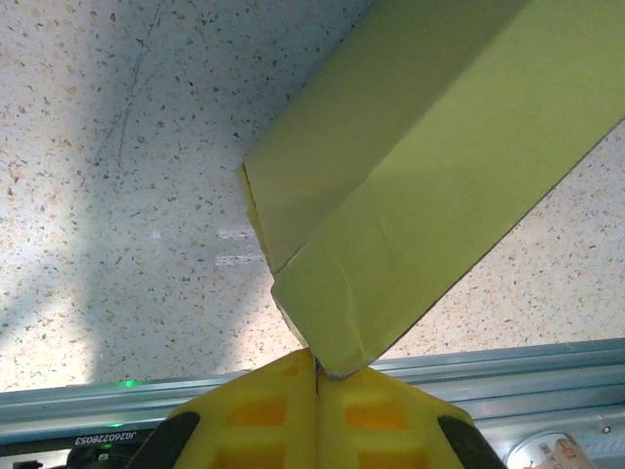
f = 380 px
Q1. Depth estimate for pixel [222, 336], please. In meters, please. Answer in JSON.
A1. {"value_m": 0.277}

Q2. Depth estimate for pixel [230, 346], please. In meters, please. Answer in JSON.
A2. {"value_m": 0.282}

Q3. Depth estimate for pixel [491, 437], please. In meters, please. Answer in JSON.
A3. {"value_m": 0.379}

